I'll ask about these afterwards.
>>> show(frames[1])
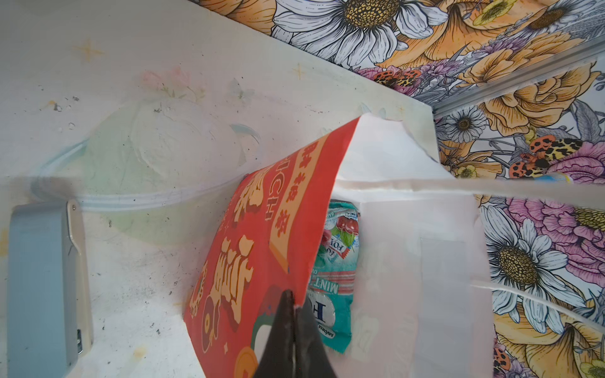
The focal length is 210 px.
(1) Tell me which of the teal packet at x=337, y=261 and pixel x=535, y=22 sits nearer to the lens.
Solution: The teal packet at x=337, y=261.
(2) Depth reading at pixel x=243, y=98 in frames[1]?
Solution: 369 millimetres.
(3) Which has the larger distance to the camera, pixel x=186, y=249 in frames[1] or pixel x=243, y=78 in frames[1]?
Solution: Pixel x=243, y=78 in frames[1].
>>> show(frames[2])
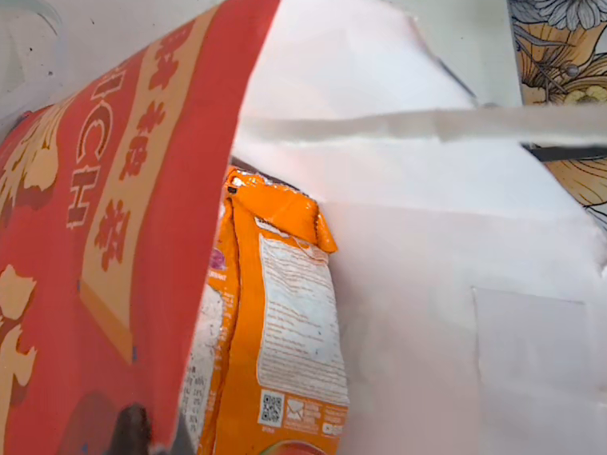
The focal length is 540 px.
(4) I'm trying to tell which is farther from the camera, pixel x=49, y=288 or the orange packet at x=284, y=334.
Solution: The orange packet at x=284, y=334.
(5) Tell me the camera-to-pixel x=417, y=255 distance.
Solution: 260 millimetres.
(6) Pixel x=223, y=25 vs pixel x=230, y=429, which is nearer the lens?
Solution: Pixel x=223, y=25.
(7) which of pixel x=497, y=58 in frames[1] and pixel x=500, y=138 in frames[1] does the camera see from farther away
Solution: Pixel x=500, y=138 in frames[1].
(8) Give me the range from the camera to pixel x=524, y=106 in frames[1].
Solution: 639 millimetres.
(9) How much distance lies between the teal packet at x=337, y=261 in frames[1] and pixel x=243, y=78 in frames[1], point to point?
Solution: 320 millimetres.
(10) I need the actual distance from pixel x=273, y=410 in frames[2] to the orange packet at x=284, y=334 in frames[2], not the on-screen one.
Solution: 28 millimetres.
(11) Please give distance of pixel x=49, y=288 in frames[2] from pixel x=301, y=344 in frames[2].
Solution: 139 millimetres.
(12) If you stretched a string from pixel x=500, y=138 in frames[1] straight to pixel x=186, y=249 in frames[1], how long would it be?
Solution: 925 millimetres.
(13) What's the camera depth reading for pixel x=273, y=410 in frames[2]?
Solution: 233 millimetres.
